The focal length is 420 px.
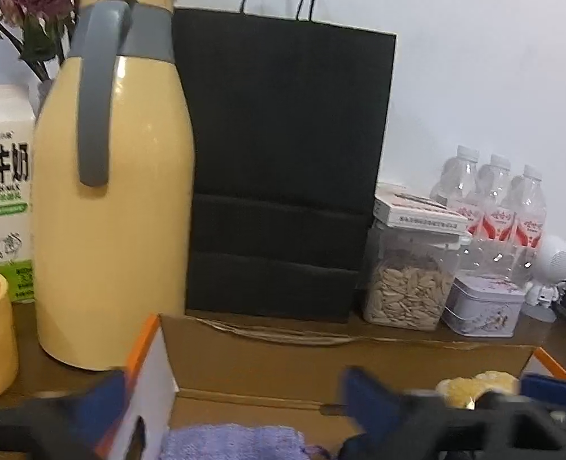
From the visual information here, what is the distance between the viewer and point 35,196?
0.286 m

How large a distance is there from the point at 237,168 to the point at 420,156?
10.96 inches

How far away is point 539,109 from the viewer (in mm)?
567

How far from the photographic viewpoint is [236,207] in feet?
1.458

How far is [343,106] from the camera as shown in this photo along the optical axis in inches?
16.69

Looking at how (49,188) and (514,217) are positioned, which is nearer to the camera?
(49,188)

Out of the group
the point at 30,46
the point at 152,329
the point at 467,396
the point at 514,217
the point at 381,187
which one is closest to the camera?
the point at 467,396

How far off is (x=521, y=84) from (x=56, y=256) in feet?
2.155

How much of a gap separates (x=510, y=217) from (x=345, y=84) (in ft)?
1.068

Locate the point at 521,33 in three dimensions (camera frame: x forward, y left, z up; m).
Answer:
(0.532, -0.379, 0.312)

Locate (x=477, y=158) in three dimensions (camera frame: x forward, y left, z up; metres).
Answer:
(0.542, -0.273, 0.104)

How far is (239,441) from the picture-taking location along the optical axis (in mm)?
233

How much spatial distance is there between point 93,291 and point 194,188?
181 mm

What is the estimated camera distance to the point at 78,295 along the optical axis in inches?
11.44

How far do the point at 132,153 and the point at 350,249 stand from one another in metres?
0.265

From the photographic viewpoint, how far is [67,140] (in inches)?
10.36

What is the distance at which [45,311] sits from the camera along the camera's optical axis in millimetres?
305

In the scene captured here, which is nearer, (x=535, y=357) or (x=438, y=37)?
(x=535, y=357)

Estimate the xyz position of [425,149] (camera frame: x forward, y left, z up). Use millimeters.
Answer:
(568, -203, 116)

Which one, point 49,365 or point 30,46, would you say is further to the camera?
point 30,46

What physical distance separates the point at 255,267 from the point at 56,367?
0.233 metres

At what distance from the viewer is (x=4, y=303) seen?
25.7 cm

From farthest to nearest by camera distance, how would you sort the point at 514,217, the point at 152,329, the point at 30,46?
1. the point at 514,217
2. the point at 30,46
3. the point at 152,329
